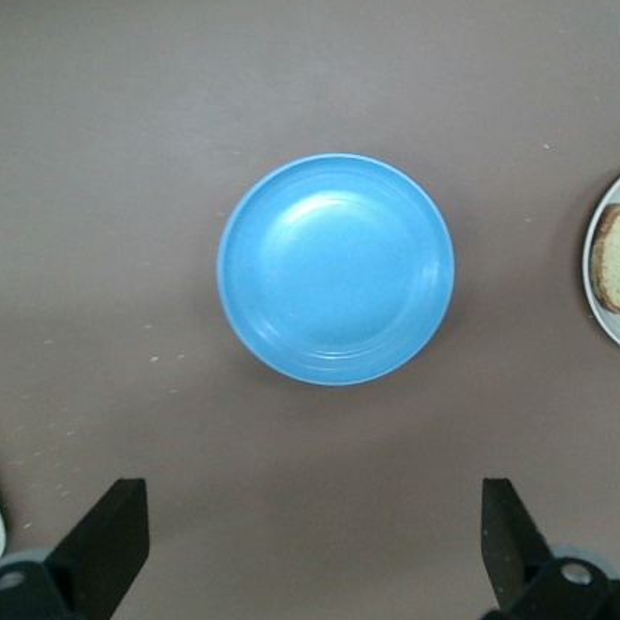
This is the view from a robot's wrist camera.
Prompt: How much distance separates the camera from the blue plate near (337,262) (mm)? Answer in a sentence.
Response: The depth is 498 mm.

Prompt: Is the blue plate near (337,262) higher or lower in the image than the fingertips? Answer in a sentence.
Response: In the image, the blue plate near (337,262) appears higher than the fingertips.

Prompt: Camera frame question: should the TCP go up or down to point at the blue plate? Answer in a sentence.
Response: I'd say up.

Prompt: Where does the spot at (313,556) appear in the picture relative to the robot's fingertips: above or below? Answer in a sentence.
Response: The spot at (313,556) appears below the robot's fingertips in the picture.

